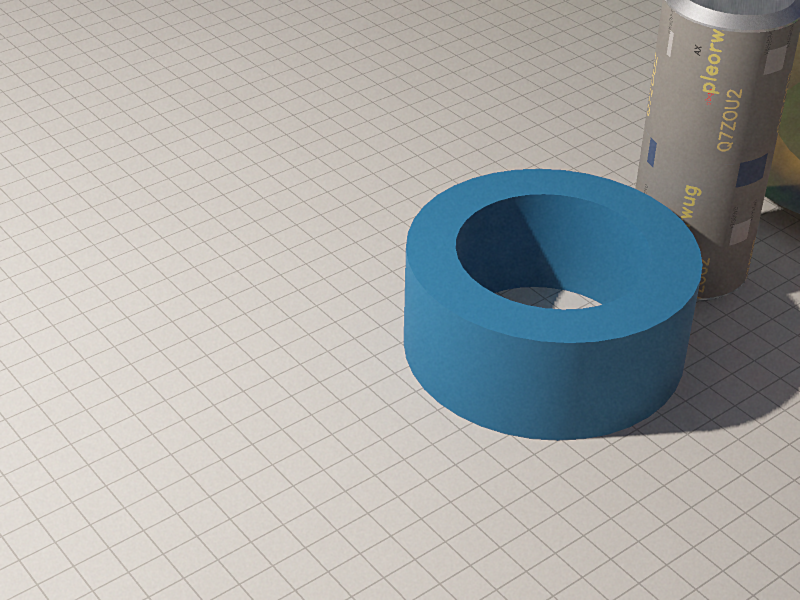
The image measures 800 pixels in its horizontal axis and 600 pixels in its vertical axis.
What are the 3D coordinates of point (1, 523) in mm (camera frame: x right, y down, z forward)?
(-140, 78, 491)

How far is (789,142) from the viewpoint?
69.4 cm

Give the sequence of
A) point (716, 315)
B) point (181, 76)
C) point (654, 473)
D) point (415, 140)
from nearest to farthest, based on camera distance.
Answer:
1. point (654, 473)
2. point (716, 315)
3. point (415, 140)
4. point (181, 76)

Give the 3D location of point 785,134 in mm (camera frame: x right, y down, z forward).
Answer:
(193, -83, 700)

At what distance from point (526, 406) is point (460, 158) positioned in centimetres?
19.8

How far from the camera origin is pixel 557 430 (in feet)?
1.72

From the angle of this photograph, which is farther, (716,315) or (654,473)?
(716,315)

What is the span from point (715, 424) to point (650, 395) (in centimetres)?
2.9

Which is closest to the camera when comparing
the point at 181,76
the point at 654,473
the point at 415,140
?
the point at 654,473

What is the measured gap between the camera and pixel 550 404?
1.699 feet

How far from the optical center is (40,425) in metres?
0.53

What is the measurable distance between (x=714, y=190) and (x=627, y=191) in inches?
1.45

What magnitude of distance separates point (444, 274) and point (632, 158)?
194 mm

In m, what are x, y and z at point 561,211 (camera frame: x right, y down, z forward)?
(0.067, -0.037, 0.579)

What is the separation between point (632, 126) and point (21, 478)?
1.182 feet

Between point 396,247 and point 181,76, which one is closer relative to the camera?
point 396,247

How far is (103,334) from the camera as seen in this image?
1.882ft

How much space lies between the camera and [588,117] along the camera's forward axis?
71.7 cm

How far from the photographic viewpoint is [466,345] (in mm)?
516

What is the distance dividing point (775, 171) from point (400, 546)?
287mm

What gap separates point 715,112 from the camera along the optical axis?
0.54m

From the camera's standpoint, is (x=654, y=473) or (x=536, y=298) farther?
(x=536, y=298)

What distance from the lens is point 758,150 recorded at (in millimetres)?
551
